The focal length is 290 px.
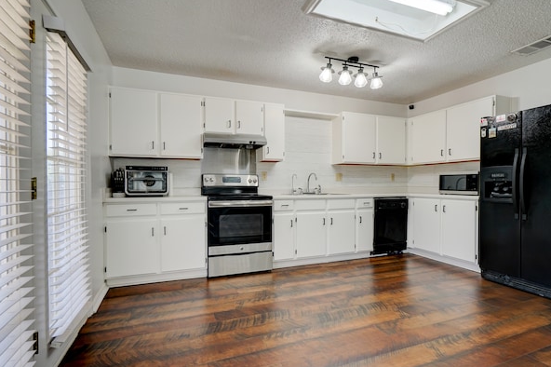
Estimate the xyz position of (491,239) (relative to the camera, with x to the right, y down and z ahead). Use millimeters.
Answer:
(2421, 632, 3233)

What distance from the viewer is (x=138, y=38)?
2872 millimetres

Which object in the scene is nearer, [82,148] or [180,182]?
[82,148]

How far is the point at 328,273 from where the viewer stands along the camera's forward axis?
352 centimetres

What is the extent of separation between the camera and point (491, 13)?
2.42 m

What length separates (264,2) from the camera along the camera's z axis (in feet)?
7.54

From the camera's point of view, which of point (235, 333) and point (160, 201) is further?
point (160, 201)

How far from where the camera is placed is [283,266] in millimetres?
3772

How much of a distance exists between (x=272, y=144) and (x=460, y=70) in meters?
2.52

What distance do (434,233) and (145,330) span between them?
3729 millimetres

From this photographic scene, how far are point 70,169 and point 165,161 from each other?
178cm

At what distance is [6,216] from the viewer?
1.11 meters

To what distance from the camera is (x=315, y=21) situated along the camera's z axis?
2.56 meters

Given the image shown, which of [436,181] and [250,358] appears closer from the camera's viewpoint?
[250,358]

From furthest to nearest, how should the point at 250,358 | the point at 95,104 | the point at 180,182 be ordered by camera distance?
the point at 180,182 > the point at 95,104 > the point at 250,358

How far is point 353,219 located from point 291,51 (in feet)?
7.68

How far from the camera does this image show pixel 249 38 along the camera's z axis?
2.87 metres

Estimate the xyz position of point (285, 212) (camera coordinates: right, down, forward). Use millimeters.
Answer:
(126, 381, 3732)

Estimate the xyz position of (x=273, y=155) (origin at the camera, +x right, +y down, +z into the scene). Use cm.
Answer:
(-3, -39, 396)

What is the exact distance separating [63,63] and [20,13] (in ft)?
1.62

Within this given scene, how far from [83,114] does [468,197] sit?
4.11 meters

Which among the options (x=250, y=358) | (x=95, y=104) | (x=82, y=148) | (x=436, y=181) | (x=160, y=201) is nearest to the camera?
(x=250, y=358)

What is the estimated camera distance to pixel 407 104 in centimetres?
524
